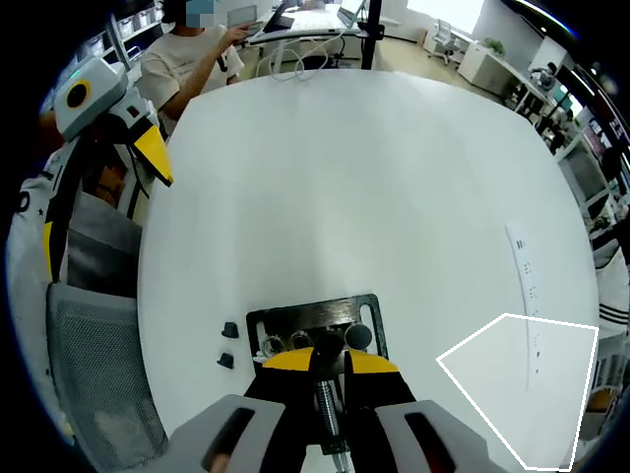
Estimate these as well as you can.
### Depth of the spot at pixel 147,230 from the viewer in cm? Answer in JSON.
{"result_cm": 23.2}

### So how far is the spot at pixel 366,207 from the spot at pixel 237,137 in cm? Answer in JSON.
{"result_cm": 23.6}

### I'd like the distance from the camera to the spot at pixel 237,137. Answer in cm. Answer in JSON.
{"result_cm": 28.2}

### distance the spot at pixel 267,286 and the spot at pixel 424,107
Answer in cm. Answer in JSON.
{"result_cm": 44.6}

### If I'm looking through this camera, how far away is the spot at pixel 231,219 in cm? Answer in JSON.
{"result_cm": 23.8}

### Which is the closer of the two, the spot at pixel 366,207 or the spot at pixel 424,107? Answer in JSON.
{"result": "spot at pixel 366,207"}

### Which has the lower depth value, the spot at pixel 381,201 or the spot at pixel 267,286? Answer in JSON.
{"result": "spot at pixel 267,286"}

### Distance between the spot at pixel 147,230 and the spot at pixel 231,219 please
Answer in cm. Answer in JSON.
{"result_cm": 15.6}

